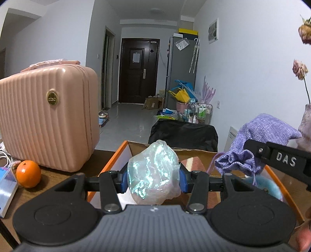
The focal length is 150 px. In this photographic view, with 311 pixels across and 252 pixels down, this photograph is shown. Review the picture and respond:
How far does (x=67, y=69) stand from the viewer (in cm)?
20.5

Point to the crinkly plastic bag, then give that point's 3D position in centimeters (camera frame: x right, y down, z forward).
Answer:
(153, 174), at (-0.1, 3.9, 12.3)

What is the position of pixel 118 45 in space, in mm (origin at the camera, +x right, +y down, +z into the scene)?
(-1090, -2558, 3776)

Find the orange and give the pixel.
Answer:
(28, 174)

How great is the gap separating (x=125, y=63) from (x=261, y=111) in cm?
418.6

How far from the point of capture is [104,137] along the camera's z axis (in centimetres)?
225.6

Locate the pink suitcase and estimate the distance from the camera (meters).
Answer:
[49,120], 0.227 meters

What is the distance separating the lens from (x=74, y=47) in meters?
1.964

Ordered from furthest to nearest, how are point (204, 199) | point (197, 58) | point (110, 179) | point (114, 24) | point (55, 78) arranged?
point (114, 24) → point (197, 58) → point (55, 78) → point (110, 179) → point (204, 199)

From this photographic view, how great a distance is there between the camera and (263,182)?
0.469ft

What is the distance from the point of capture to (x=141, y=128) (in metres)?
2.740

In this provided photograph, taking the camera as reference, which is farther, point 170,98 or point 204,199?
point 170,98

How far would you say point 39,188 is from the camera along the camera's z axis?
21.9 cm

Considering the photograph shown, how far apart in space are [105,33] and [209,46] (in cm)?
241.9

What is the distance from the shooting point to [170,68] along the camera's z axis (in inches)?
101.19

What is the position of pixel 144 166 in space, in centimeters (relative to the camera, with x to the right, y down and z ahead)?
(-0.9, 3.3, 12.8)

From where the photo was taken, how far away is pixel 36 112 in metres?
0.219

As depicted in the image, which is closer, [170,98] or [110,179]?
[110,179]

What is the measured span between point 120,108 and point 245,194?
4.078 m

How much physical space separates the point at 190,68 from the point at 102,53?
1918 millimetres
